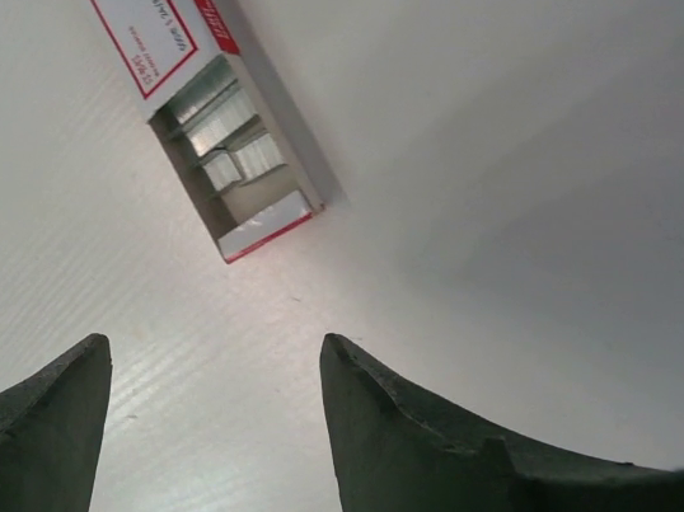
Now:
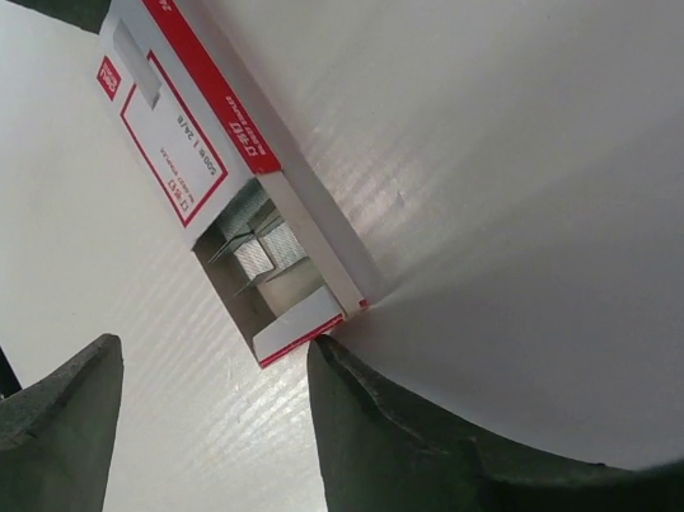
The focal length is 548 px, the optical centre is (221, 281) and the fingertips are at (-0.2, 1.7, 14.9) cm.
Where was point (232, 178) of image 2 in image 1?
[201, 54]
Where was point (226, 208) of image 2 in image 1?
[192, 81]
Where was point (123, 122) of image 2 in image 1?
[91, 2]
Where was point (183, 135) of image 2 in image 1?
[157, 14]
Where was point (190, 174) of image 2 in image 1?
[158, 50]
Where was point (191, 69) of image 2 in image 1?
out of view
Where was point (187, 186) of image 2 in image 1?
[153, 61]
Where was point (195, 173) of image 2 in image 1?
[163, 49]
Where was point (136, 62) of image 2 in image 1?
out of view
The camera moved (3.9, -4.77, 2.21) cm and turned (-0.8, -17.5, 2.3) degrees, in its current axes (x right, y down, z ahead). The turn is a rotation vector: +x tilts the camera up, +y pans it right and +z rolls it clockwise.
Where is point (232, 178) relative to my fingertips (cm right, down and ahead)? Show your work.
Same point in image 1: (201, 54)
Lens distortion: small
Corrected for the turn = (201, 54) rotated by (0.8, 17.5, -2.3) degrees = (363, 35)
Disparity in y = 35 − 178 = -143 px
Pixels from centre = 35 − 281 = -246 px
Depth = (focal length × move down − pixels from centre × move ahead) / disparity = (548 × (-4.77) − (-246) × 2.21) / (-143) = (-2613.96 − (-543.66)) / (-143) = -2070.3 / (-143) = 14.5 cm
Right of the camera = (x − centre x) × depth / focal length = (232 − 221) × 14.5 / 548 = 0.3 cm
Down from the camera = (y − centre y) × depth / focal length = (178 − 281) × 14.5 / 548 = -2.7 cm
Offset = (right, down, depth) − fingertips = (0.3, -2.7, 14.5) − (-0.2, 1.7, 14.9) = (0.5, -4.4, -0.4) cm
Between the fingers? no
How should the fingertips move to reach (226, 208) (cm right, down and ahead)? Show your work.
Same point in image 1: (192, 81)
Lens distortion: small
Corrected for the turn = (192, 81) rotated by (0.8, 17.5, -2.3) degrees = (354, 64)
Disparity in y = 64 − 208 = -144 px
Pixels from centre = 64 − 281 = -217 px
Depth = (focal length × move down − pixels from centre × move ahead) / disparity = (548 × (-4.77) − (-217) × 2.21) / (-144) = (-2613.96 − (-479.57)) / (-144) = -2134.39 / (-144) = 14.8 cm
Right of the camera = (x − centre x) × depth / focal length = (226 − 221) × 14.8 / 548 = 0.1 cm
Down from the camera = (y − centre y) × depth / focal length = (208 − 281) × 14.8 / 548 = -2.0 cm
Offset = (right, down, depth) − fingertips = (0.1, -2.0, 14.8) − (-0.2, 1.7, 14.9) = (0.3, -3.7, -0.1) cm
Between the fingers? no
